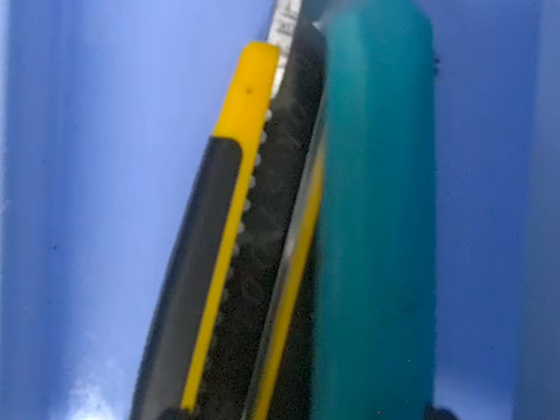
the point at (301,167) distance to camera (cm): 10.7
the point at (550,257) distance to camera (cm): 8.0
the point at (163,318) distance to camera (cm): 11.0
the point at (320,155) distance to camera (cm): 10.6
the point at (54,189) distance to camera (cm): 11.2
